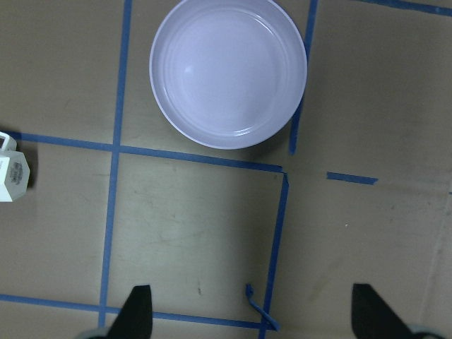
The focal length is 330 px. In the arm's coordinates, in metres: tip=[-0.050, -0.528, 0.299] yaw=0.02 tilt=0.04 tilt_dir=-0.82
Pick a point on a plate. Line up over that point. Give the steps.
Plate: pixel (228, 65)
Going straight down, the gripper lands at: (230, 181)
Gap right in the image ≈ -0.002 m
Gap up in the image ≈ 0.158 m
Image right, in the arm's axes = (cos(yaw), sin(yaw)) = (cos(0.02), sin(0.02)) = (1.000, 0.020)
Image up, in the arm's axes = (-sin(yaw), cos(yaw)) = (-0.020, 1.000)
Move = gap right * image right + gap up * image up = -0.002 * (1.000, 0.020) + 0.158 * (-0.020, 1.000) = (-0.005, 0.158) m
Goal = tip + move = (-0.050, -0.528) + (-0.005, 0.158) = (-0.055, -0.370) m
Length of the move = sqrt((-0.005)^2 + 0.158^2) = 0.158 m
Lined up before moving (within 0.02 m)? 0.158 >= 0.02, so no
